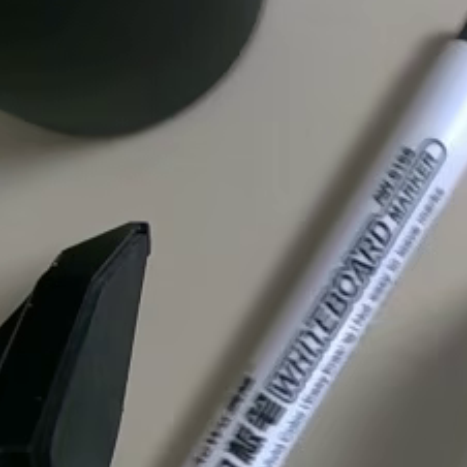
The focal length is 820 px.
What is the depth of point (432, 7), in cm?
15.8
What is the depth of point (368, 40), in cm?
15.8
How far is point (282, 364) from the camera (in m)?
0.138
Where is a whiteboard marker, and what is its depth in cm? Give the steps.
Position in the image: (344, 346)
Edges: (290, 296), (359, 339)
Size in the image = sqrt((359 - 290)^2 + (339 - 296)^2) = 81 px
True size: about 1.4 cm
Depth = focal length * true size / size in the image = 820 * 1.4 / 81 = 14.2 cm
